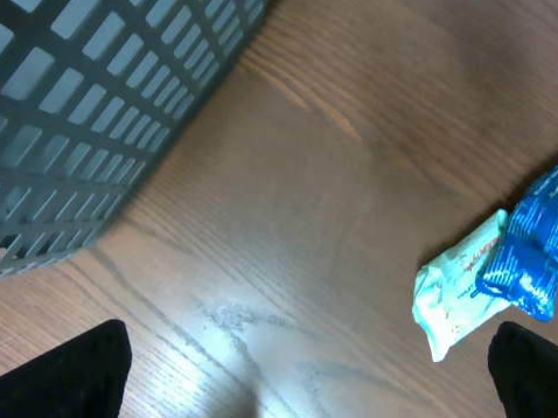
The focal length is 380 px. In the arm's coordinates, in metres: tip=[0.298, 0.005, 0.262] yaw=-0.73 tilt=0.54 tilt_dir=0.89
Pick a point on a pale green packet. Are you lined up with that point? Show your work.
Pale green packet: at (453, 307)
Going straight down, the gripper lands at: (313, 268)
Gap right in the image ≈ 0.121 m
Gap up in the image ≈ -0.030 m
Image right, in the arm's axes = (cos(yaw), sin(yaw)) = (cos(-0.73), sin(-0.73)) = (0.745, -0.667)
Image up, in the arm's axes = (-sin(yaw), cos(yaw)) = (0.667, 0.745)
Move = gap right × image right + gap up × image up = 0.121 × (0.745, -0.667) + (-0.030) × (0.667, 0.745) = (0.070, -0.103) m
Target = tip + move = (0.298, 0.005) + (0.070, -0.103) = (0.368, -0.098) m
Distance to move = √(0.070² + (-0.103)²) = 0.125 m
Lined up (within 0.02 m)? 0.125 ≥ 0.02, so no
